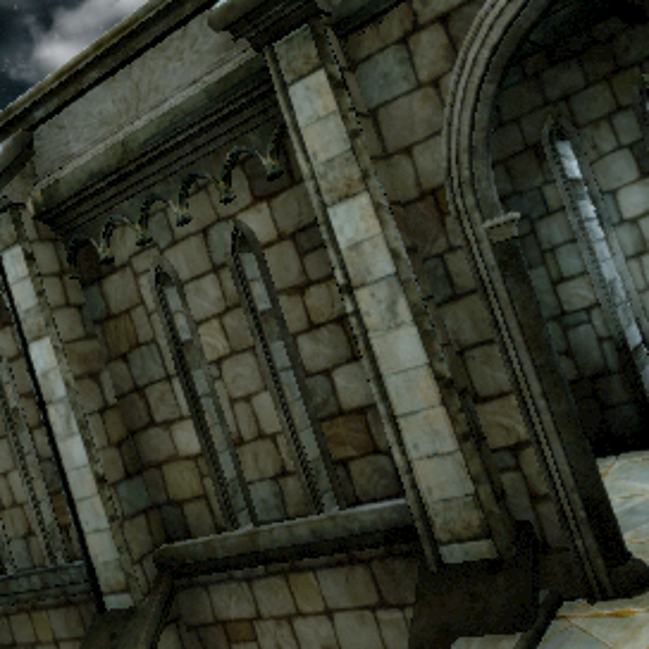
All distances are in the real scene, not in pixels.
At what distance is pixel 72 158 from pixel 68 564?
13.9 ft

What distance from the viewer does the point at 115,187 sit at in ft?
22.7

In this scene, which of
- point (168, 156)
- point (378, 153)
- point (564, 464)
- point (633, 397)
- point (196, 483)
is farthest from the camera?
point (633, 397)

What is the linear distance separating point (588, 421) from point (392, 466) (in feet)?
10.4

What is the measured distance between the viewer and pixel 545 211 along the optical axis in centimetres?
797

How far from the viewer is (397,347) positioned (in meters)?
5.28

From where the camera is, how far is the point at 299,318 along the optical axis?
621 cm

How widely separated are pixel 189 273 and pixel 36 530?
12.3ft

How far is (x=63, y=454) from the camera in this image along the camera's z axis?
7.50m

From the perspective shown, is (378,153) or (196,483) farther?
(196,483)

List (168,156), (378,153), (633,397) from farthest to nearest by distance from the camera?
(633,397) → (168,156) → (378,153)

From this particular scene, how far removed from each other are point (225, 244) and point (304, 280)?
0.83 metres

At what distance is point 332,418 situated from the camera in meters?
6.21

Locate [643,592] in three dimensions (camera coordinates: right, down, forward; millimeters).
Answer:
(2002, 1664, 4808)

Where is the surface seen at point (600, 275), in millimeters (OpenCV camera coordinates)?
(2882, -525, 7789)

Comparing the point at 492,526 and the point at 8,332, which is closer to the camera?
the point at 492,526

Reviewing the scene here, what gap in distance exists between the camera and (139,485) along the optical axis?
7.51m

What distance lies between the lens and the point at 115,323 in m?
7.42

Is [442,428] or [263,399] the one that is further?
[263,399]

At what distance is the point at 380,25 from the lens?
5131 millimetres

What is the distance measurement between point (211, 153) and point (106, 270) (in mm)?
1739

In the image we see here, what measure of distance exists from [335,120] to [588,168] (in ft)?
11.7

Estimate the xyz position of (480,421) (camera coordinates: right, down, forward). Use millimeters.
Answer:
(1080, 647, 5234)
